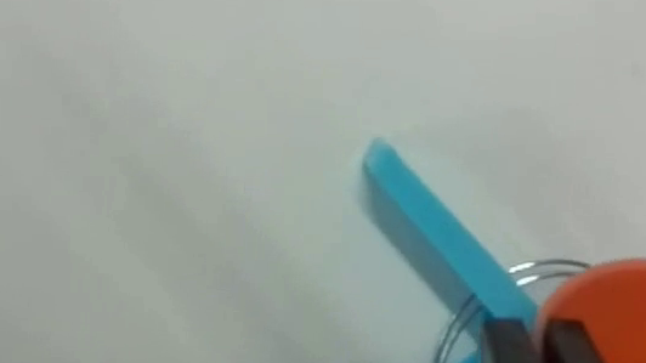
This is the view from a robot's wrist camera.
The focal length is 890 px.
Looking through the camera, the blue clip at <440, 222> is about 21cm away.
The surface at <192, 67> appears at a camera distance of 22cm.
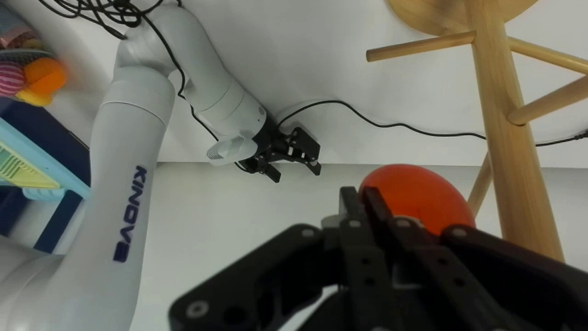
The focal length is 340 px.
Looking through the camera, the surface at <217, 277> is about 10cm away.
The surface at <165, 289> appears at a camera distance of 63cm.
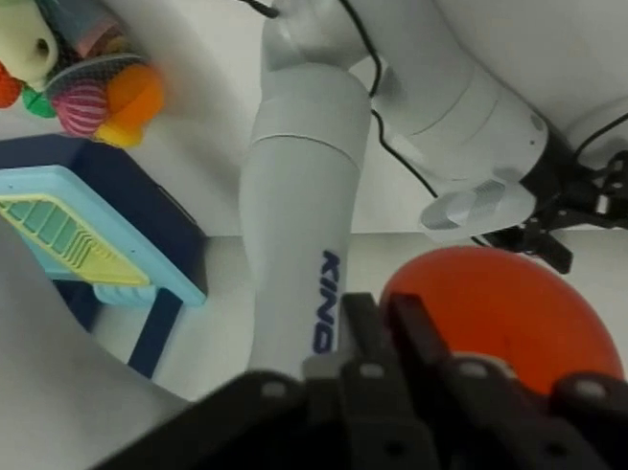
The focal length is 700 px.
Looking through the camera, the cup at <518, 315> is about 17cm away.
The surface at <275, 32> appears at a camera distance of 48cm.
